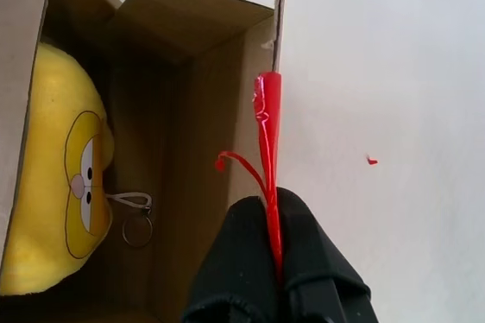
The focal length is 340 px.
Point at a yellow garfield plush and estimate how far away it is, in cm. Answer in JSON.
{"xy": [61, 214], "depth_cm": 11.2}
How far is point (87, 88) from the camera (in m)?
0.132
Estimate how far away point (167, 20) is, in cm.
14.4
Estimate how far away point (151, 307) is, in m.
0.171
